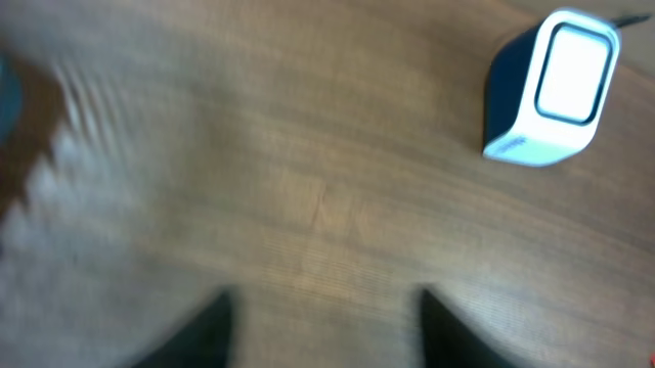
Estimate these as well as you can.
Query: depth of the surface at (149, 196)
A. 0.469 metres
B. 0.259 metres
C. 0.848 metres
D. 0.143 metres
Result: B
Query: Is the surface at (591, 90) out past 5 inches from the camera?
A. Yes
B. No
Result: A
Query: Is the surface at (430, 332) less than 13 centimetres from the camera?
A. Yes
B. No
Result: A
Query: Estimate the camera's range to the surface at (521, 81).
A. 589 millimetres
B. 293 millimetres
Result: B
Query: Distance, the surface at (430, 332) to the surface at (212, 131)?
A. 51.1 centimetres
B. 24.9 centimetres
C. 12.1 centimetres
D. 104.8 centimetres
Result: B
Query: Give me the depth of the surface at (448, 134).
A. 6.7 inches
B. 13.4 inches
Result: B
